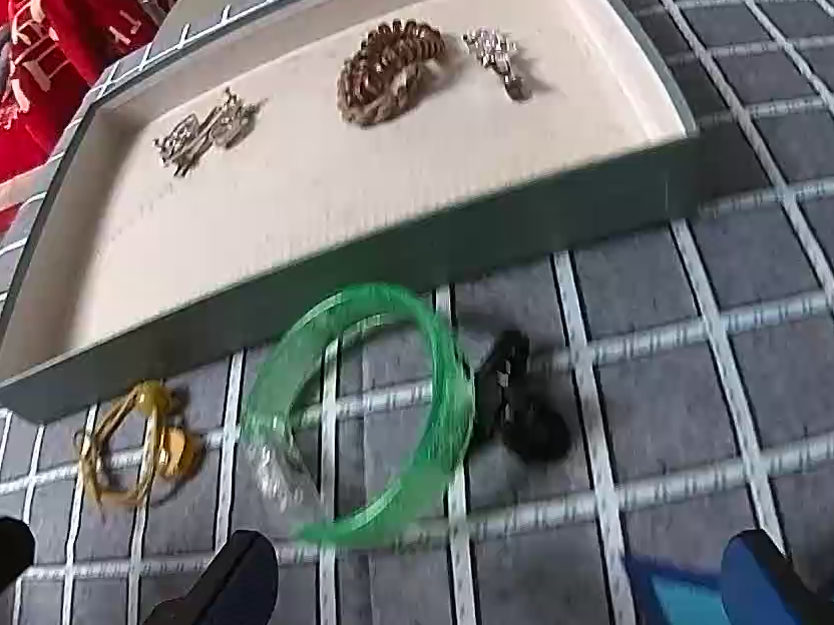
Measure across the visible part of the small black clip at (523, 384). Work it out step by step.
True size ≈ 3.5 cm
Edge pixels: (521, 460), (525, 333)
Size in the image = √((525 - 521)² + (460 - 333)²) = 127 px
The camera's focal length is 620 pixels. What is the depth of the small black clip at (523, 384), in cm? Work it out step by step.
Depth = focal length · true size / size in the image = 620 · 3.5 / 127 = 17.1 cm
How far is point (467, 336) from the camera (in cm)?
18.7
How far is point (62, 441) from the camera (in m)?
0.216
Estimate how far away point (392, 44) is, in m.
0.252
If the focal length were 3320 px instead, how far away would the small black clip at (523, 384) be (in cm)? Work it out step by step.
Depth = focal length · true size / size in the image = 3320 · 3.5 / 127 = 91.5 cm
